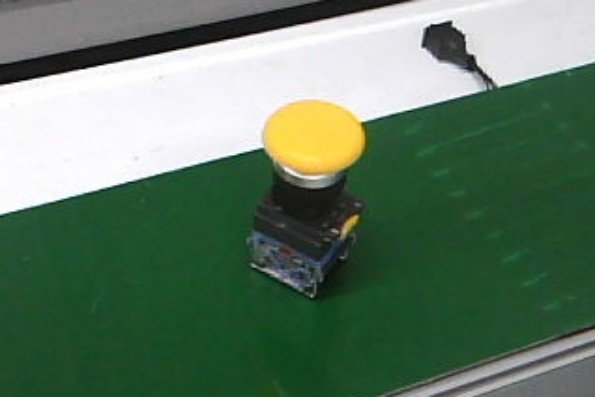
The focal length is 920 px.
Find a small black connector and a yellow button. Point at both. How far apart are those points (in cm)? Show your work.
Small black connector: at (442, 40), depth ≈ 60.0 cm
Yellow button: at (313, 137), depth ≈ 32.3 cm
Difference in the image plane ≈ 15.2 cm
Depth difference = 60.0 - 32.3 = 27.7 cm
Distance = √(difference in the image plane² + depth difference²) = √(15.2² + 27.7²) = 31.6 cm
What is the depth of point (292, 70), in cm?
59.7
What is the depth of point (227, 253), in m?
0.40
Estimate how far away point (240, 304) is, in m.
0.38
